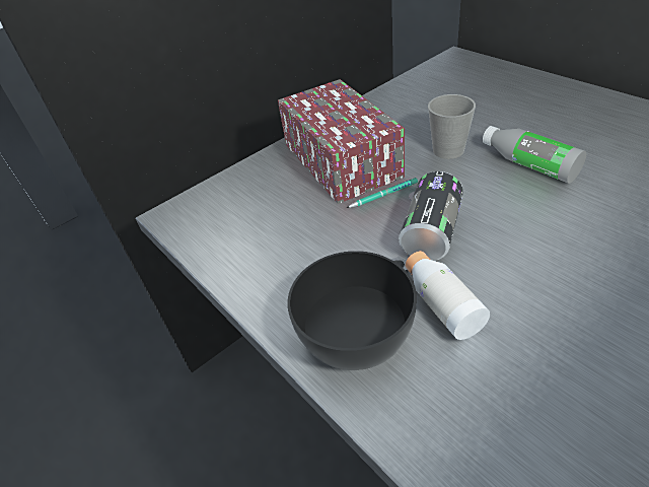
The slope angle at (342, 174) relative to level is 90 deg.
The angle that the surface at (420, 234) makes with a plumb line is 0 deg.
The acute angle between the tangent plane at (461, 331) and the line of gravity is 0 deg.
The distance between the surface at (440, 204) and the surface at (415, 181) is 143 mm.
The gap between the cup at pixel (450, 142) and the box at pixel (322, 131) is 66 mm.
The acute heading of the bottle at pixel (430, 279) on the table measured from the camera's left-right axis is 65 deg.
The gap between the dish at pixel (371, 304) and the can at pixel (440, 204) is 52 mm.
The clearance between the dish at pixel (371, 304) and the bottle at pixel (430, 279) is 13 mm.
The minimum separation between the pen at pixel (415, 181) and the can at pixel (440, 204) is 47 mm.
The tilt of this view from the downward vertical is 47 deg.
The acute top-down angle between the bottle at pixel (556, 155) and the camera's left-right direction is 47 deg.
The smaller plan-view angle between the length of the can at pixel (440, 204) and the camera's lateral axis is 70 deg.
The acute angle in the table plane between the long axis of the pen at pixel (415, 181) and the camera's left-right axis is 25 deg.
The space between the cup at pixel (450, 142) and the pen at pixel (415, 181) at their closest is 76 mm.
